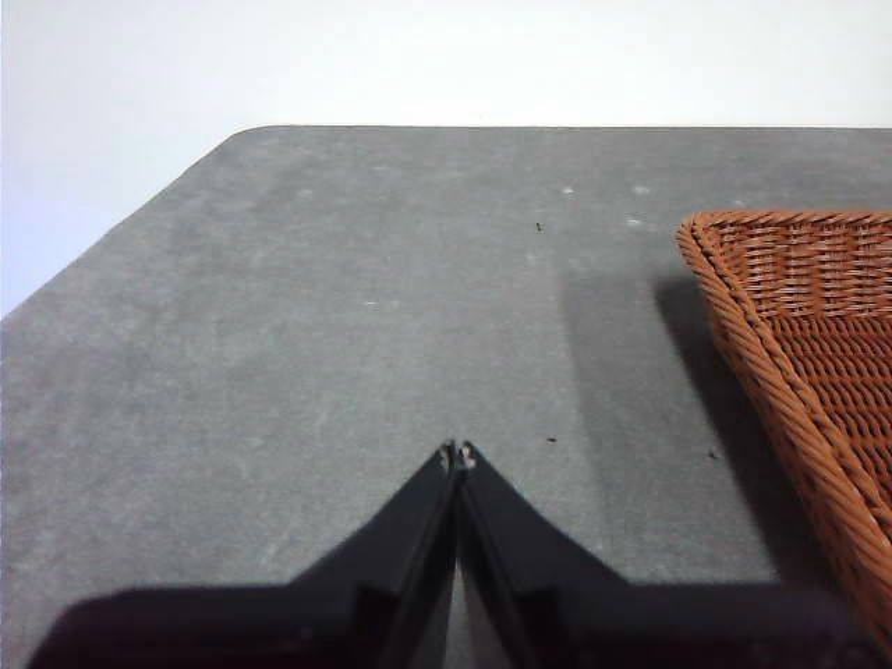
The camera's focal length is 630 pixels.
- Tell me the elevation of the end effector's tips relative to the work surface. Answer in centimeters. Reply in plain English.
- To bring its tips level with the work surface, the hand must descend 11.2 centimeters.
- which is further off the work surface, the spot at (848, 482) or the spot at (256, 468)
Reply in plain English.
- The one that's higher is the spot at (848, 482).
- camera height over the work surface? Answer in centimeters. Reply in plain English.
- The camera is 20.8 centimeters above the work surface.
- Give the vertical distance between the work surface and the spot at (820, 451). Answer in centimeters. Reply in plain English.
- Measured up from the work surface, the spot at (820, 451) is at 6.2 centimeters.
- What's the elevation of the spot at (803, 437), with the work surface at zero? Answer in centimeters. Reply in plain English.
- Relative to the work surface, the height of the spot at (803, 437) is 6.1 centimeters.
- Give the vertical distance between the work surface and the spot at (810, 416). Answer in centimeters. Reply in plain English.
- Measured up from the work surface, the spot at (810, 416) is at 6.3 centimeters.
